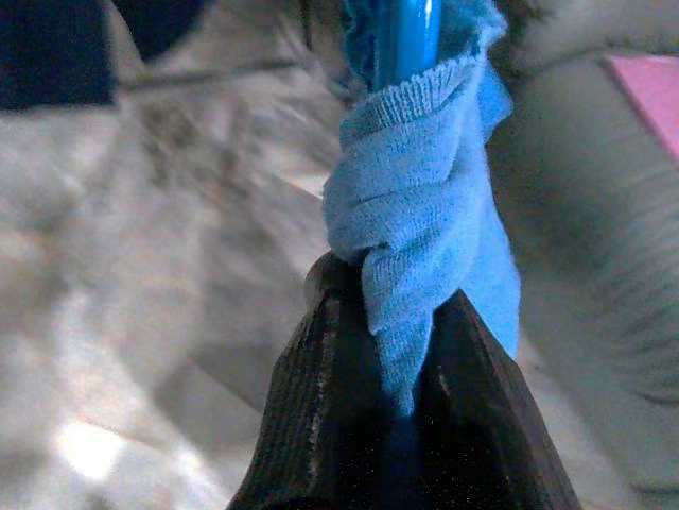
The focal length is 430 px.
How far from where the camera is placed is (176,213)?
904 millimetres

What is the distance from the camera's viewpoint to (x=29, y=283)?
2.634 feet

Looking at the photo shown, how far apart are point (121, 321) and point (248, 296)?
0.233 metres

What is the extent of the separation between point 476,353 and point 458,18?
0.193 ft

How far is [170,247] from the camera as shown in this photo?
2.827ft

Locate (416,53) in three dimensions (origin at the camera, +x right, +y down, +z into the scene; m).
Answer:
(0.014, -0.034, 0.074)

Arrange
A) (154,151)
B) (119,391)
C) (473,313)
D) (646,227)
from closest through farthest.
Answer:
(473,313), (646,227), (119,391), (154,151)

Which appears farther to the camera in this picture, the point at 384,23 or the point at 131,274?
the point at 131,274

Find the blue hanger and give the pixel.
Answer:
[406, 38]

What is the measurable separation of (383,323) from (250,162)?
3.229ft

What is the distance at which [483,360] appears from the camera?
2.43 inches

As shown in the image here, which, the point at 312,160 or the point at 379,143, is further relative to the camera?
the point at 312,160

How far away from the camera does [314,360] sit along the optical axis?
0.061 m

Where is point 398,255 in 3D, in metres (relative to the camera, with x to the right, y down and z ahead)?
(0.009, 0.001, 0.068)

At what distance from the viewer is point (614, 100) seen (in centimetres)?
55.8

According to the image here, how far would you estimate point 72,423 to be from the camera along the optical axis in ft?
2.256

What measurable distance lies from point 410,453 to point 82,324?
0.860 metres

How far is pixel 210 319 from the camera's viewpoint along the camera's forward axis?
2.624 ft
